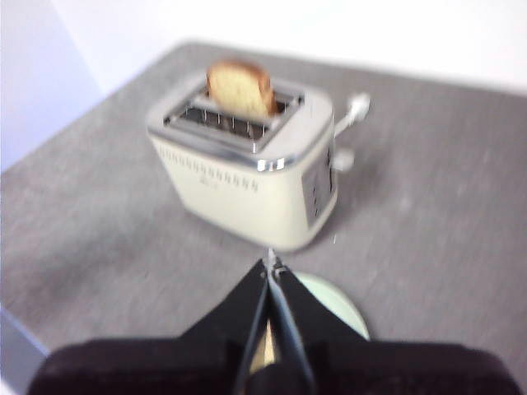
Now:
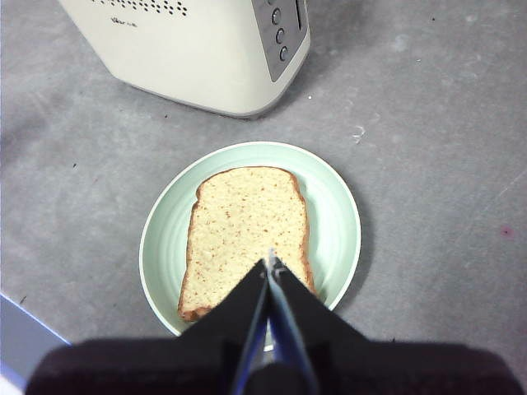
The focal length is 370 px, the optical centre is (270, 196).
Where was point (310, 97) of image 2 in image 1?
[334, 240]
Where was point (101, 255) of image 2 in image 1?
hidden
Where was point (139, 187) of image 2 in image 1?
[197, 300]
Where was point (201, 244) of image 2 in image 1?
hidden
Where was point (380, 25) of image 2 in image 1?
[391, 188]
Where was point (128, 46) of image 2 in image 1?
[205, 196]
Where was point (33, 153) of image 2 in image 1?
[113, 261]
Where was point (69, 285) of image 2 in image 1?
hidden
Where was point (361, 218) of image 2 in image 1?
hidden
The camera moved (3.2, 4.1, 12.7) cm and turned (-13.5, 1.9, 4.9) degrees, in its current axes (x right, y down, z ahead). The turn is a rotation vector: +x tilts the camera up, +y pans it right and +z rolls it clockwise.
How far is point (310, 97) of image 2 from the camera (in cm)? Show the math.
In image 1: (334, 240)
Lens distortion: small
With the camera's turn undone = (334, 240) rotated by (13.5, -1.9, -4.9) degrees = (321, 147)
Disparity in y = 147 - 97 = 50 px
Pixels from centre = 147 - 196 = -49 px
Depth = (focal length · move down - pixels from centre · move ahead) / disparity = (370 · 4.1 - (-49) · 12.7) / 50 = (1517 - (-622.3)) / 50 = 2139.3 / 50 = 42.8 cm
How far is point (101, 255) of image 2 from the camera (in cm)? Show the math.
In image 1: hidden, so can't triangulate
Estimated depth ≈ 37.9 cm
